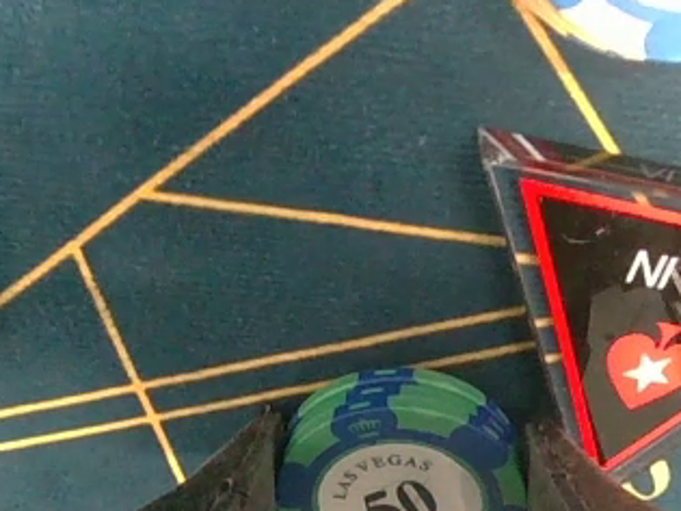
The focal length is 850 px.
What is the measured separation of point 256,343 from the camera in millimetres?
138

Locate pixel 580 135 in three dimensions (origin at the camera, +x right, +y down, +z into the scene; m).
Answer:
(0.033, -0.016, 0.116)

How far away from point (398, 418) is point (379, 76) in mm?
50

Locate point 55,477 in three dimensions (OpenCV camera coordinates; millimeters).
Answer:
(-52, 41, 158)

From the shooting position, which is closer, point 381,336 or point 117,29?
point 117,29

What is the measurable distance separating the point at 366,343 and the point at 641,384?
0.145 ft

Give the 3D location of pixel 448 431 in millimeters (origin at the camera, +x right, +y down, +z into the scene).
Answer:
(17, 27, 128)

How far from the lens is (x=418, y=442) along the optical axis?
0.422 ft

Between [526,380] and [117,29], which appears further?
[526,380]

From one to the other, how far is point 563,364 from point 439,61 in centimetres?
5.0

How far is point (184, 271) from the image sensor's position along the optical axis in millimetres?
132

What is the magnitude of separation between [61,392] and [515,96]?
0.090 meters

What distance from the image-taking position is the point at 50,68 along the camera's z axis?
4.58 inches

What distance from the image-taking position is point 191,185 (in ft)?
0.407

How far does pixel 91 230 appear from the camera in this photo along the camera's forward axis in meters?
0.129

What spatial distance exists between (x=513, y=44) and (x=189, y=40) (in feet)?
0.137

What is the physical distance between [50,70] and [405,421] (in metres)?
0.069

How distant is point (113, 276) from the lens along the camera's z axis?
5.23 inches

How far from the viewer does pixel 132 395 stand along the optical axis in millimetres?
146

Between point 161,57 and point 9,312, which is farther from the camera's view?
point 9,312

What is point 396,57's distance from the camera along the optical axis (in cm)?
11.2
